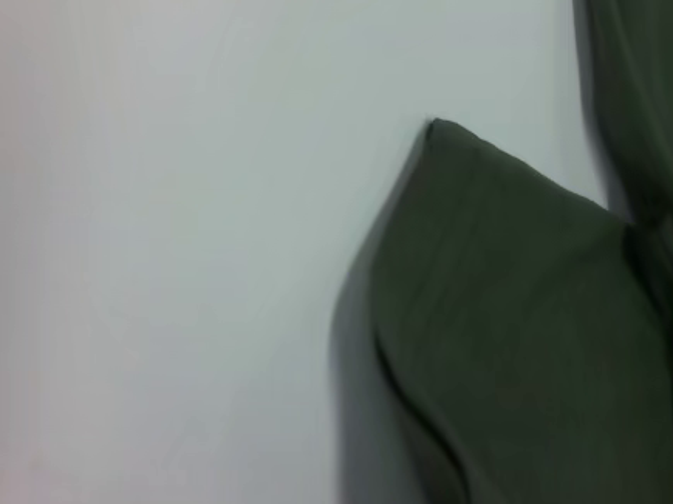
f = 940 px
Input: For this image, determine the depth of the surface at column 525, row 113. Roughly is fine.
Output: 0.25 m
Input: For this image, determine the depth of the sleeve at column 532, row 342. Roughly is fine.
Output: 0.23 m
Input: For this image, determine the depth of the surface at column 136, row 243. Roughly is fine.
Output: 0.19 m
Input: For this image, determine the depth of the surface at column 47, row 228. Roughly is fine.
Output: 0.18 m
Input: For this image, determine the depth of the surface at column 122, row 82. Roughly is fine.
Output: 0.20 m
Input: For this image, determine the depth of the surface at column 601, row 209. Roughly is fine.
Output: 0.25 m
